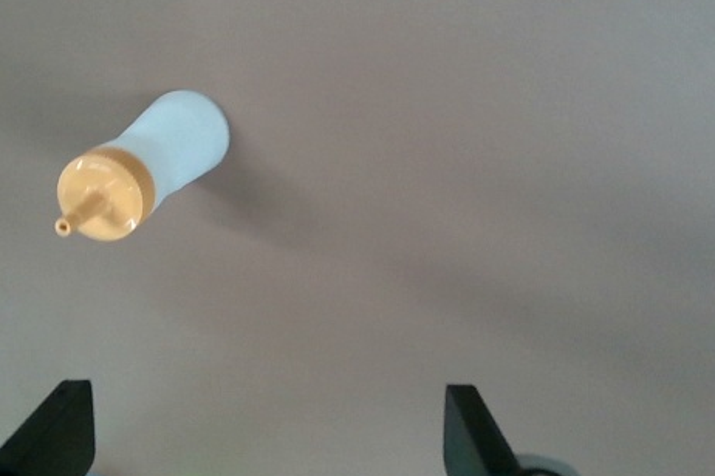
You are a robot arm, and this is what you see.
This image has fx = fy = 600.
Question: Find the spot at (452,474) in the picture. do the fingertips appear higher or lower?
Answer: higher

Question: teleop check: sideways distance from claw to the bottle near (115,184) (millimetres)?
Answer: left 99

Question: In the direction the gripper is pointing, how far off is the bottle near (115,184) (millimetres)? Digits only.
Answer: 181

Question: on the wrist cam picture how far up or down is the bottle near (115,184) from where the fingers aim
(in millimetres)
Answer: up 36

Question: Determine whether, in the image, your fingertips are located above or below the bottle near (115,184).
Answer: below

